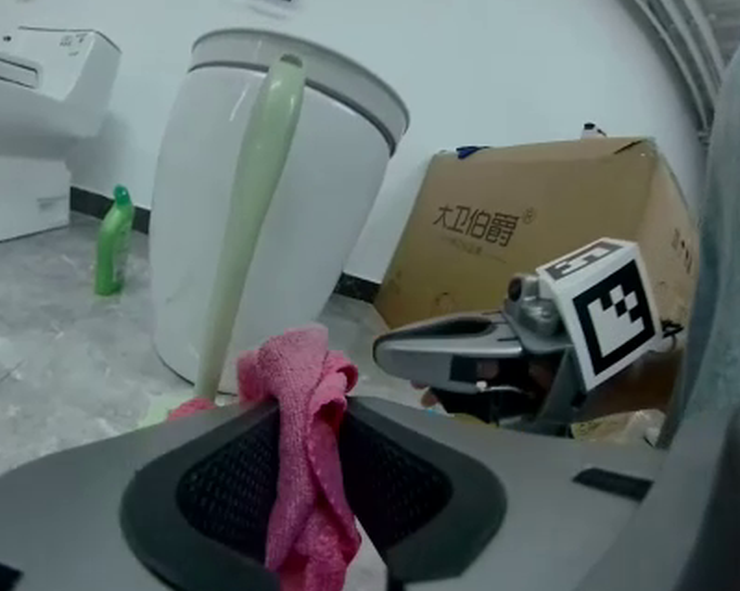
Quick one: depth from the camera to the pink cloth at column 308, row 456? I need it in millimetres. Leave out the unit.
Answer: 86
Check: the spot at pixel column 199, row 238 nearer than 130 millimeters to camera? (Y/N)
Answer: N
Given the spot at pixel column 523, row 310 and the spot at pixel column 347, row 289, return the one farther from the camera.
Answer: spot at pixel column 347, row 289
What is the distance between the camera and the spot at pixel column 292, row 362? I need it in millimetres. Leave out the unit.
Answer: 100
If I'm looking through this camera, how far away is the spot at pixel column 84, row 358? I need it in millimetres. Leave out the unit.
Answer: 284
